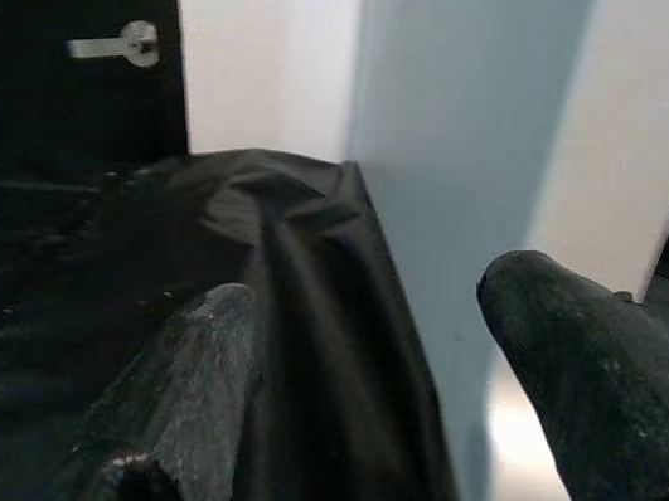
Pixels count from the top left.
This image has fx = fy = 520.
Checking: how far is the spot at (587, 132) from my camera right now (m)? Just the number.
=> 0.143
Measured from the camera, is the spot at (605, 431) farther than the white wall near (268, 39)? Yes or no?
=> no
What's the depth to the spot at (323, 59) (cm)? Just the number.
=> 67.3
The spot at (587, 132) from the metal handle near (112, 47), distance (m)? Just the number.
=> 0.760
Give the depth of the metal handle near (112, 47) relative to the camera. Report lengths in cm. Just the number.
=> 73.7
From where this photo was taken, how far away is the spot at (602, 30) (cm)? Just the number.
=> 13.3
